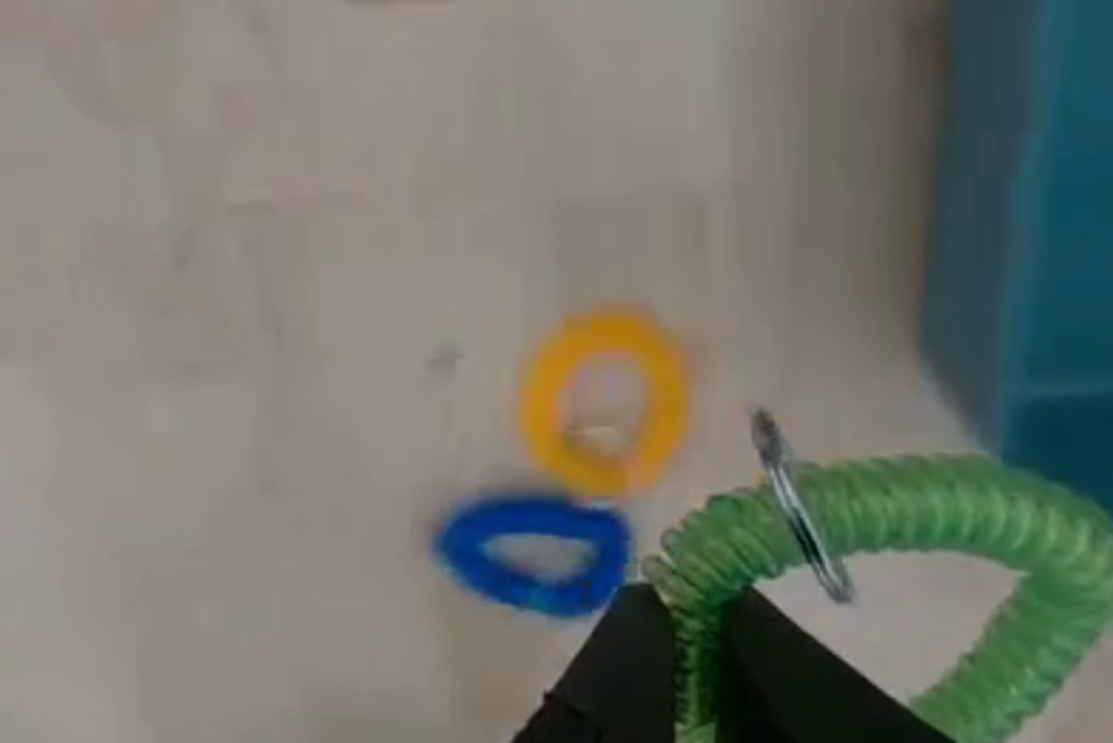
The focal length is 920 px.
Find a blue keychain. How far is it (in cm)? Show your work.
Pixel: (508, 516)
Edge pixels: (442, 527), (625, 573)
Apparent size = √((625 - 442)² + (573 - 527)²) = 189 px
Physical size ≈ 5.6 cm
Depth = focal length · physical size / apparent size = 920 · 5.6 / 189 = 27.3 cm
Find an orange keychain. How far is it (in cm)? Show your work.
Pixel: (602, 334)
Edge pixels: (544, 467), (671, 340)
Apparent size = √((671 - 544)² + (467 - 340)²) = 180 px
Physical size ≈ 5.1 cm
Depth = focal length · physical size / apparent size = 920 · 5.1 / 180 = 26.1 cm
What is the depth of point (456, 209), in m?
0.241
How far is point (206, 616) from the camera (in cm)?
27.8
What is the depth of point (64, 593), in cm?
27.3
